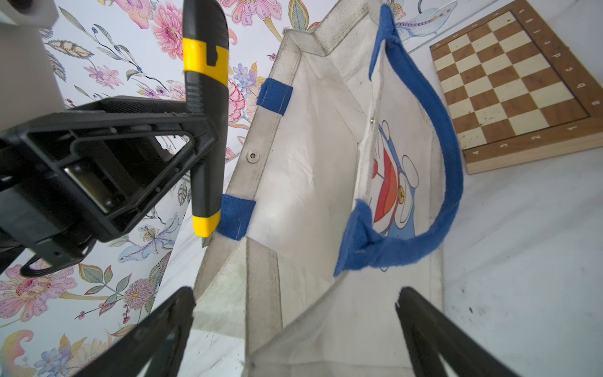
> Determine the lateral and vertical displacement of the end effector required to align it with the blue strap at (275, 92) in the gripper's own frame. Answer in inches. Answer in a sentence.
In the tool frame, pointing the fingers straight at the blue strap at (275, 92) calls for a shift of 1.0 inches left and 2.5 inches up.
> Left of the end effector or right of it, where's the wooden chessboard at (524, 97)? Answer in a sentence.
With respect to the fingers, the wooden chessboard at (524, 97) is located on the right.
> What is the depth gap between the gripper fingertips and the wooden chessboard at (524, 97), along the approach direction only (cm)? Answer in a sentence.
Looking down the gripper's axis, the fingertips are behind the wooden chessboard at (524, 97) by 20.6 centimetres.
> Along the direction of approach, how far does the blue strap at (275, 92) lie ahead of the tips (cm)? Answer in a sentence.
Along the gripper's pointing direction, the blue strap at (275, 92) lies ahead of the fingertips by 21.1 centimetres.
